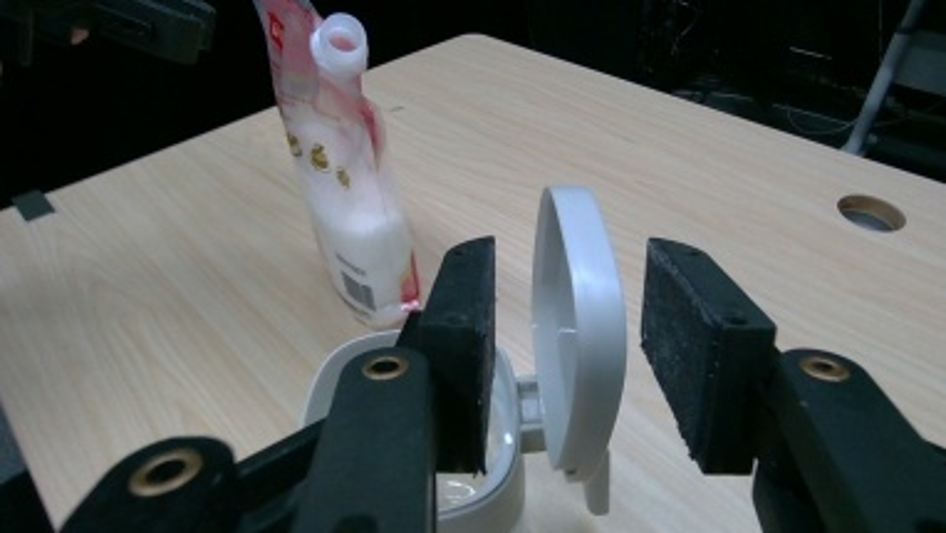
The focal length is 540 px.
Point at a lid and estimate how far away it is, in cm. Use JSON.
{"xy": [578, 296], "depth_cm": 12.6}
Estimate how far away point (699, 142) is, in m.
0.514
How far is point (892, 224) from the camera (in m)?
0.438
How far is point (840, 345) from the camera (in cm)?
33.1
